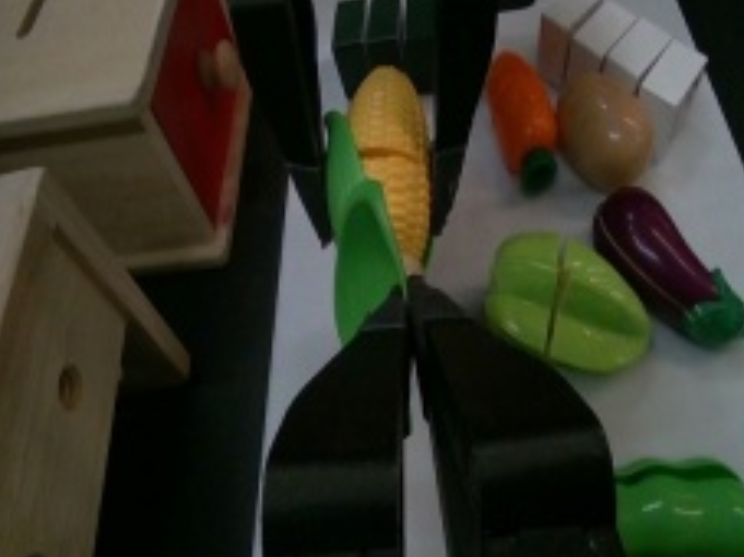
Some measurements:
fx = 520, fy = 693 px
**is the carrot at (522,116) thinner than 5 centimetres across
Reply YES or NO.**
YES

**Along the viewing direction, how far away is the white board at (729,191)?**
Looks like 0.262 metres.

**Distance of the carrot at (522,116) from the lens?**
About 0.270 metres from the camera.

